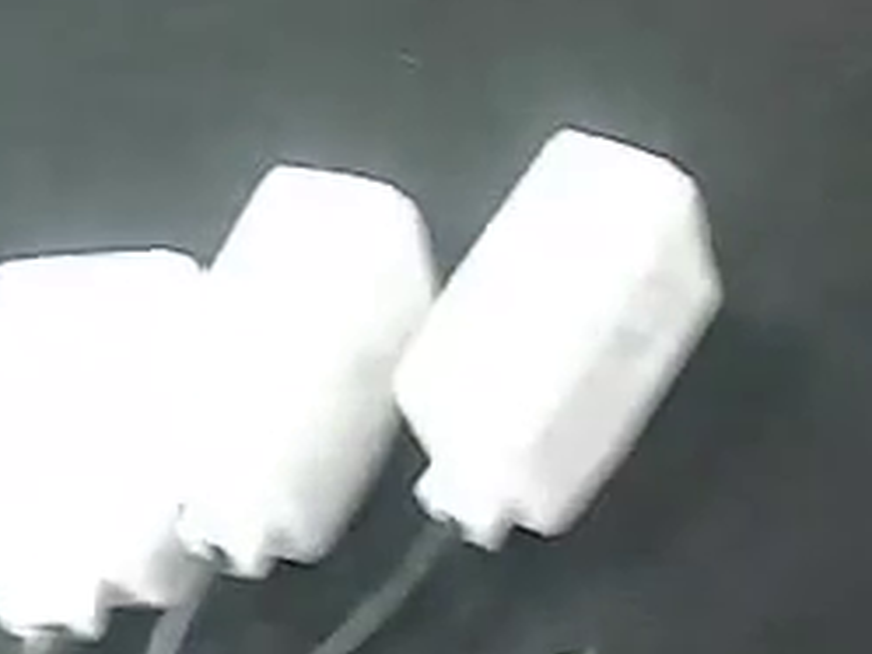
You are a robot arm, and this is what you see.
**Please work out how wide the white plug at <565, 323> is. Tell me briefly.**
The true width of the white plug at <565, 323> is 1.3 in.

